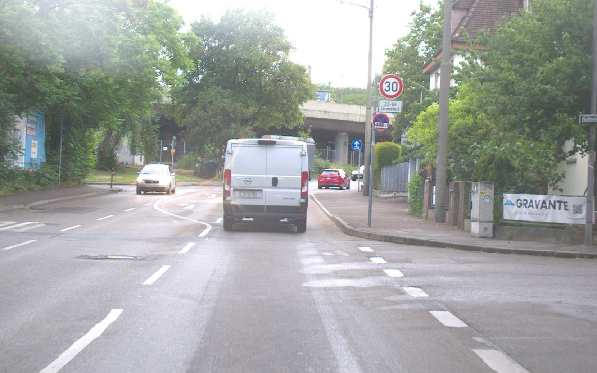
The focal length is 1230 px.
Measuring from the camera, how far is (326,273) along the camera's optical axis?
19.1m

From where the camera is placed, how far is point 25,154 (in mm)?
43731

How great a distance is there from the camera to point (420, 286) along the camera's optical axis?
1711 centimetres

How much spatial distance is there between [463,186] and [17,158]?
62.3ft

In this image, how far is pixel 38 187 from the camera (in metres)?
48.2

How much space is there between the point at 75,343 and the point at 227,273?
763 cm

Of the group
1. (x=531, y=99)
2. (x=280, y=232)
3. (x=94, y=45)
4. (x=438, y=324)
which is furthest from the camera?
(x=94, y=45)

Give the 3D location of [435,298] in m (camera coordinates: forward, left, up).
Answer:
(15.68, -1.74, -1.42)

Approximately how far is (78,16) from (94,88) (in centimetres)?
630

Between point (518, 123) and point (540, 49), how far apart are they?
5.23 feet

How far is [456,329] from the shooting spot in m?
12.3

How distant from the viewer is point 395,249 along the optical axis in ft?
83.3

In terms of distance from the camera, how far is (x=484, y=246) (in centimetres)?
2506

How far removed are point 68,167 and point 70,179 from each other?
52 centimetres

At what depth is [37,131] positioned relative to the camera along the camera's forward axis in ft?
164

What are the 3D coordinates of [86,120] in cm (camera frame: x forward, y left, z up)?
(5798, 997, 310)

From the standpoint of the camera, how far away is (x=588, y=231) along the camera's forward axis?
2482 centimetres

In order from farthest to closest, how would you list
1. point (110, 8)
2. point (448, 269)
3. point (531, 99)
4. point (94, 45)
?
point (94, 45)
point (110, 8)
point (531, 99)
point (448, 269)

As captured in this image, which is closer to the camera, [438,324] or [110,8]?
[438,324]

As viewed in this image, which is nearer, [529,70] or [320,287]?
[320,287]

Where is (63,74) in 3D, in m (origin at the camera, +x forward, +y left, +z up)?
(39.61, 7.56, 3.58)

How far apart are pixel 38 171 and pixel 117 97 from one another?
5.02 metres

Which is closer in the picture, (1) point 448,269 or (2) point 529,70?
(1) point 448,269
